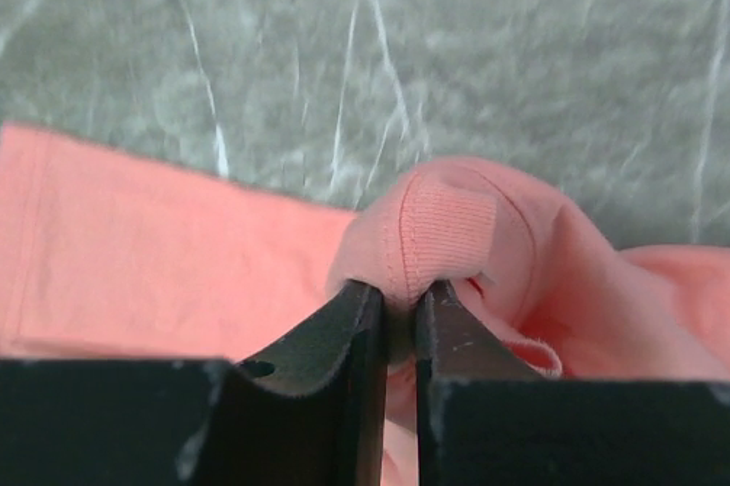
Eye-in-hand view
### am i left of the cloth at [105, 253]
(a) No
(b) Yes
a

